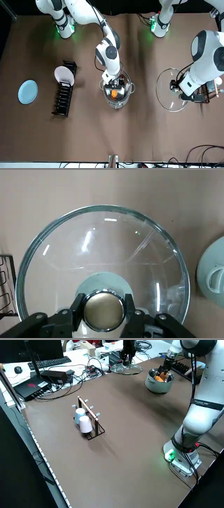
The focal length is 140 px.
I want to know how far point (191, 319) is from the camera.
I'd estimate 500 mm.
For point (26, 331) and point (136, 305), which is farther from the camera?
The more distant is point (136, 305).
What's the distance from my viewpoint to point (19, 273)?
Looks like 183 mm.
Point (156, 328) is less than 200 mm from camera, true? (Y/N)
Y
